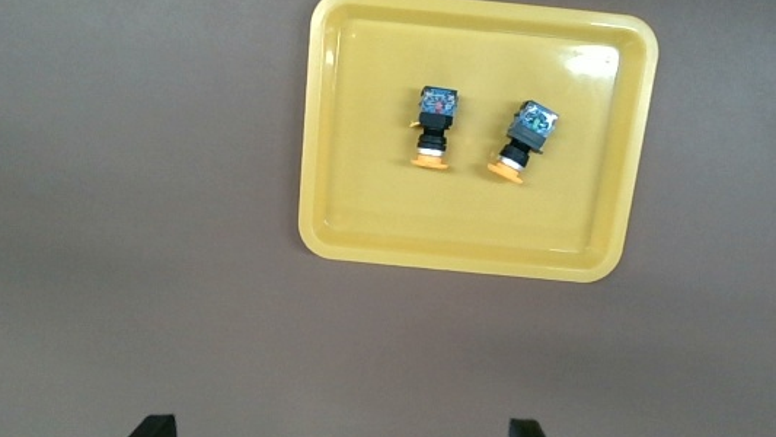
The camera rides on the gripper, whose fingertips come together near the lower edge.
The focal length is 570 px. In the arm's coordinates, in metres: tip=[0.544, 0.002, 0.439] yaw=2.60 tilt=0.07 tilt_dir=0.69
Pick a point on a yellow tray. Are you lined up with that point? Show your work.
Yellow tray: at (373, 209)
Spot straight below the gripper: (381, 205)
Offset right in the image ≈ -0.009 m
Offset up in the image ≈ -0.003 m
Image right, in the arm's axes = (cos(yaw), sin(yaw)) = (cos(2.60), sin(2.60)) = (-0.857, 0.516)
Image up, in the arm's axes = (-sin(yaw), cos(yaw)) = (-0.516, -0.857)
Move = offset right × image right + offset up × image up = -0.009 × (-0.857, 0.516) + (-0.003) × (-0.516, -0.857) = (0.009, -0.002) m
Goal = tip + move = (0.544, 0.002) + (0.009, -0.002) = (0.553, 0.000) m
Length of the move = √(0.009² + (-0.002)²) = 0.009 m
Lined up (within 0.02 m)? 0.009 < 0.02, so yes
